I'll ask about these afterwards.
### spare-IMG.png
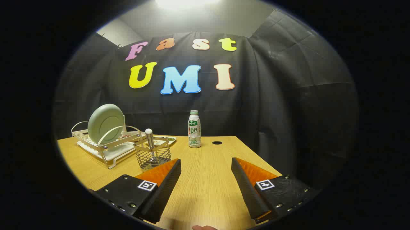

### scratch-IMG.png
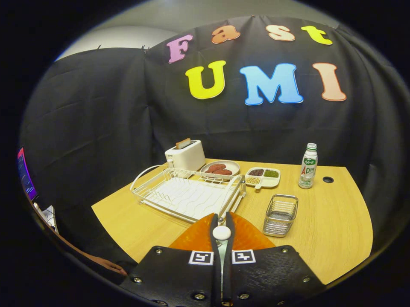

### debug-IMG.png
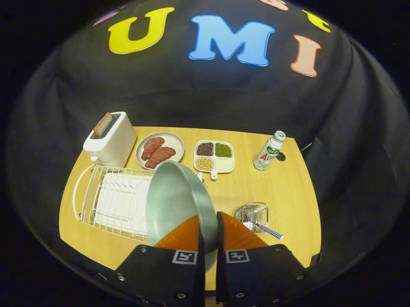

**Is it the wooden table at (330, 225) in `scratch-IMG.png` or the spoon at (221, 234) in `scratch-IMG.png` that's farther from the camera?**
The wooden table is farther.

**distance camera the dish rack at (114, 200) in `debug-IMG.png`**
Maybe 38.7 cm.

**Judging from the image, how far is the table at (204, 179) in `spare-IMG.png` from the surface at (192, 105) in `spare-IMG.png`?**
They're about 67.2 cm apart.

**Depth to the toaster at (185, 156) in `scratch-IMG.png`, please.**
The depth is 67.9 cm.

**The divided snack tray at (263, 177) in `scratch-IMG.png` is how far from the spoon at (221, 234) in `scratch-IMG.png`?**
Approximately 53.2 cm.

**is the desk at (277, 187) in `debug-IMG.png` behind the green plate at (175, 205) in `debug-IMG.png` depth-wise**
yes

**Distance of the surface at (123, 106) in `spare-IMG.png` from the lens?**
Roughly 74.2 cm from the viewpoint.

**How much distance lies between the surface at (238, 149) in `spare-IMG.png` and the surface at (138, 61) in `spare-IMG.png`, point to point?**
It's about 123.8 cm.

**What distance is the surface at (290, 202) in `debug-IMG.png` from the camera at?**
43.0 cm from the camera.

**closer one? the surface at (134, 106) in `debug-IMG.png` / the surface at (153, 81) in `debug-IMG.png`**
The surface at (153, 81) in `debug-IMG.png`, it seems.

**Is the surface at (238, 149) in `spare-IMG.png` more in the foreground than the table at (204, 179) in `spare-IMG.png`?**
no

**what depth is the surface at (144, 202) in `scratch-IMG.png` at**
Around 52.2 cm.

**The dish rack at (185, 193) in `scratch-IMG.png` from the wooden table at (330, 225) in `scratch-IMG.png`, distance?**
approx 54.2 cm

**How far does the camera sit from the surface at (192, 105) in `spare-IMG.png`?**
About 81.2 cm.

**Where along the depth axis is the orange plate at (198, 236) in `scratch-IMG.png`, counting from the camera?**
It's roughly 9.0 cm from the lens.

